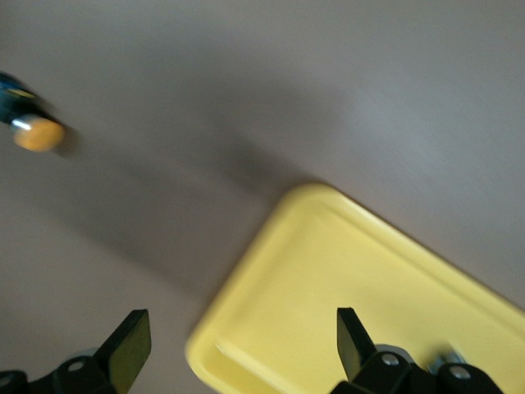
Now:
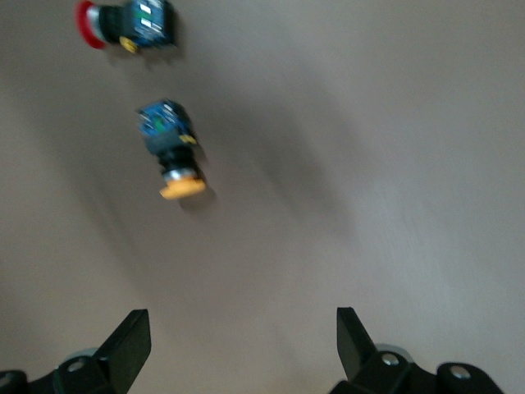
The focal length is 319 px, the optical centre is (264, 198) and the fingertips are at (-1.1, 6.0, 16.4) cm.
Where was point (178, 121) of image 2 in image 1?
[3, 84]
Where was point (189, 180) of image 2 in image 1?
[40, 127]
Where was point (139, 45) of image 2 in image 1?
out of view
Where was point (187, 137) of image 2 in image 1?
[18, 92]
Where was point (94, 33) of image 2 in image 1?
out of view
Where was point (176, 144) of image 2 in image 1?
[12, 104]
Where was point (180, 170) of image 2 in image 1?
[22, 118]
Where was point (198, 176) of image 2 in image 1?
[50, 122]
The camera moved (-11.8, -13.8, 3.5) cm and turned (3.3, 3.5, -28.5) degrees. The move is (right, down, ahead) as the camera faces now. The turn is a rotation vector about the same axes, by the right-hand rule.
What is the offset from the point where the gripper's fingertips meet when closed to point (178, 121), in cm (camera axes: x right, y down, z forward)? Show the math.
In image 1: (3, 84)
Lens distortion: small
Without the rotation = (3, 84) rotated by (-3.3, -3.5, 28.5) degrees = (63, -17)
Disparity in y = -17 - 121 = -138 px
Pixels from centre = -17 - 198 = -215 px
Depth = (focal length * move down - pixels from centre * move ahead) / disparity = (319 * (-13.8) - (-215) * 3.5) / (-138) = (-4402.2 - (-752.5)) / (-138) = -3649.7 / (-138) = 26.4 cm
Right of the camera = (x - centre x) * depth / focal length = (178 - 264) * 26.4 / 319 = -7.1 cm
Down from the camera = (y - centre y) * depth / focal length = (121 - 198) * 26.4 / 319 = -6.4 cm
Offset = (right, down, depth) - fingertips = (-7.1, -6.4, 26.4) - (-1.1, 6.0, 16.4) = (-6.0, -12.4, 10.0) cm
Between the fingers? no
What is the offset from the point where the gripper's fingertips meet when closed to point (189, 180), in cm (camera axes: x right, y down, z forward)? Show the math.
In image 1: (40, 127)
Lens distortion: small
Without the rotation = (40, 127) rotated by (-3.3, -3.5, 28.5) degrees = (74, 38)
Disparity in y = 38 - 180 = -142 px
Pixels from centre = 38 - 198 = -160 px
Depth = (focal length * move down - pixels from centre * move ahead) / disparity = (319 * (-13.8) - (-160) * 3.5) / (-142) = (-4402.2 - (-560)) / (-142) = -3842.2 / (-142) = 27.1 cm
Right of the camera = (x - centre x) * depth / focal length = (189 - 264) * 27.1 / 319 = -6.4 cm
Down from the camera = (y - centre y) * depth / focal length = (180 - 198) * 27.1 / 319 = -1.5 cm
Offset = (right, down, depth) - fingertips = (-6.4, -1.5, 27.1) - (-1.1, 6.0, 16.4) = (-5.3, -7.5, 10.7) cm
Between the fingers? no
